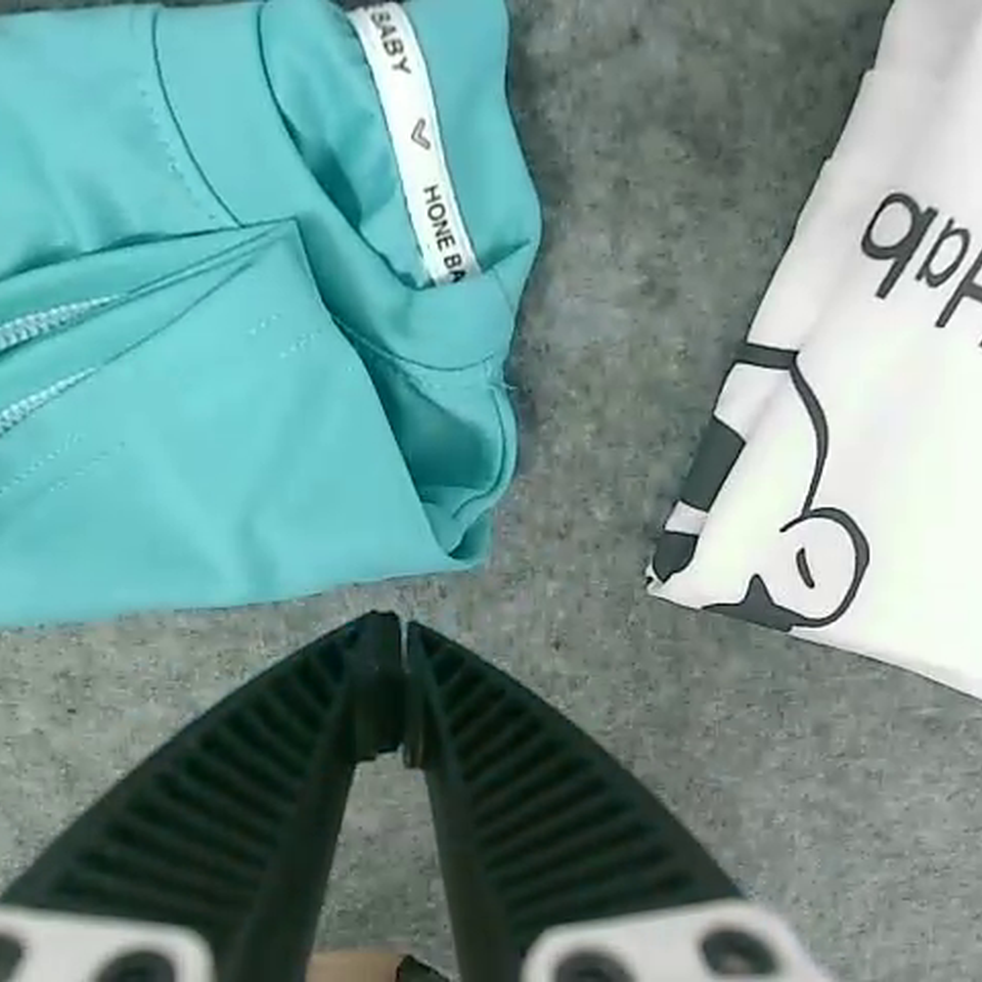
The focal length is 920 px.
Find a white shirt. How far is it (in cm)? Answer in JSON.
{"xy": [895, 410], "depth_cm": 20.2}
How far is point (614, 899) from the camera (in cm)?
8.1
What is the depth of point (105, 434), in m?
0.198
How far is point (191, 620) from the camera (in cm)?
24.0
